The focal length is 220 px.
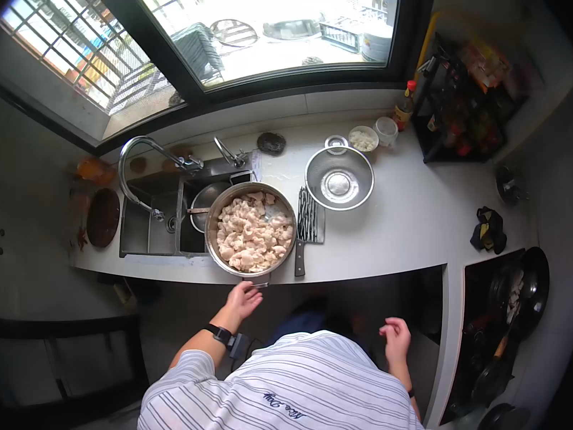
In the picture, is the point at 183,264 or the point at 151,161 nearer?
the point at 183,264

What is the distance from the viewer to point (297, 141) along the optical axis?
814 millimetres

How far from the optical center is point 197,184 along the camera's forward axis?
0.873 metres

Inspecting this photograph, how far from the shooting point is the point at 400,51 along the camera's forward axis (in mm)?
465

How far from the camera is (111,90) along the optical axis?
0.919 metres

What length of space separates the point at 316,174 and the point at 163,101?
75.6 centimetres

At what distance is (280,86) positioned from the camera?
644 millimetres

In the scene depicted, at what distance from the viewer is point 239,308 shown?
535 mm

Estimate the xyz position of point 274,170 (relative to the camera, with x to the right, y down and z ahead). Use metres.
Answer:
(-0.044, -0.164, 0.802)

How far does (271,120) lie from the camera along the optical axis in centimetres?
80.5

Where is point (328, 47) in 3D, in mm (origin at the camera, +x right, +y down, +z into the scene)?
(189, -712, 729)

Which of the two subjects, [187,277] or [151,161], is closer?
[187,277]

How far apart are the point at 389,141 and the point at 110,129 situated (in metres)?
1.353

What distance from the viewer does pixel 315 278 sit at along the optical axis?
0.688 metres

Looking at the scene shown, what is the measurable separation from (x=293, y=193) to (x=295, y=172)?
0.083 meters

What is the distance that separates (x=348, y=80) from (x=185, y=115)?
1.950ft

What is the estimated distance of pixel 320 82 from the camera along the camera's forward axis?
0.635 metres

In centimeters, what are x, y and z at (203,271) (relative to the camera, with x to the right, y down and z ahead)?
(-31.4, 21.6, 78.3)

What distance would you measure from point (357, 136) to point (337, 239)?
14.57 inches

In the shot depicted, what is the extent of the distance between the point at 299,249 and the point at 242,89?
0.568 metres
